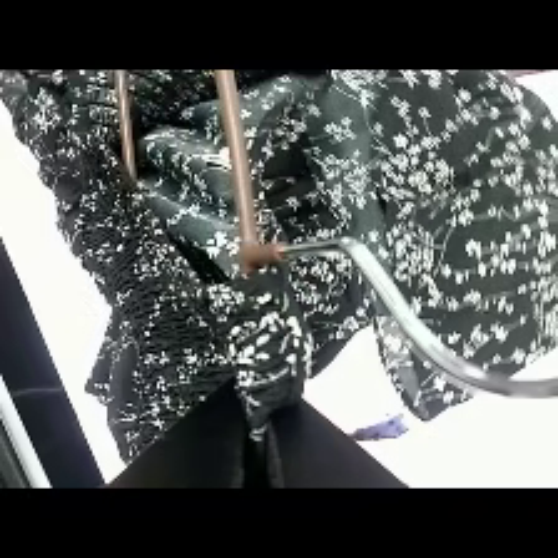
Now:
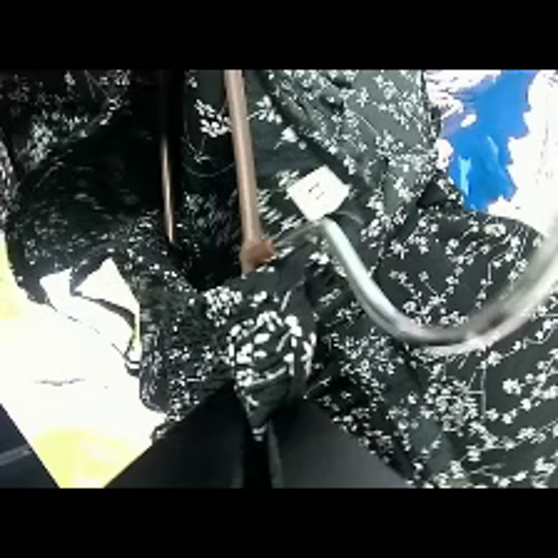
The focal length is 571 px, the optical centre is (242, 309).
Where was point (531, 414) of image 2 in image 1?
[481, 281]
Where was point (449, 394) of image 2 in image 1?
[409, 241]
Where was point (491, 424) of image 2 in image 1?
[440, 281]
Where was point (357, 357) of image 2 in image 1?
[331, 178]
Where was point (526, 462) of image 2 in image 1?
[461, 325]
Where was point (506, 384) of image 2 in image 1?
[468, 245]
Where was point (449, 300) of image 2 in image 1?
[441, 144]
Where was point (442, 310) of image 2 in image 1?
[430, 152]
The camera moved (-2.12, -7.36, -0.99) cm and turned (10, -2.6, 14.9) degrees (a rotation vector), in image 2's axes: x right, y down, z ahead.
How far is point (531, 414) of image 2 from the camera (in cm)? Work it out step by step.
Same point in image 1: (481, 281)
Lens distortion: small
Without the rotation = (481, 281) rotated by (-10, 2.6, -14.9) degrees = (508, 315)
Shift in y = 315 - 414 = -99 px
Pixels from centre = 315 - 309 = 6 px
Depth = (focal length * move down - pixels from centre * move ahead) / shift = (571 * (-7.36) - 6 * (-0.99)) / (-99) = (-4202.56 - (-5.94)) / (-99) = -4196.62 / (-99) = 42.4 cm
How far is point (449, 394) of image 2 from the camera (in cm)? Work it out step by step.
Same point in image 1: (409, 241)
Lens distortion: small
Without the rotation = (409, 241) rotated by (-10, 2.6, -14.9) degrees = (425, 296)
Shift in y = 296 - 394 = -98 px
Pixels from centre = 296 - 309 = -13 px
Depth = (focal length * move down - pixels from centre * move ahead) / shift = (571 * (-7.36) - (-13) * (-0.99)) / (-98) = (-4202.56 - 12.87) / (-98) = -4215.43 / (-98) = 43.0 cm
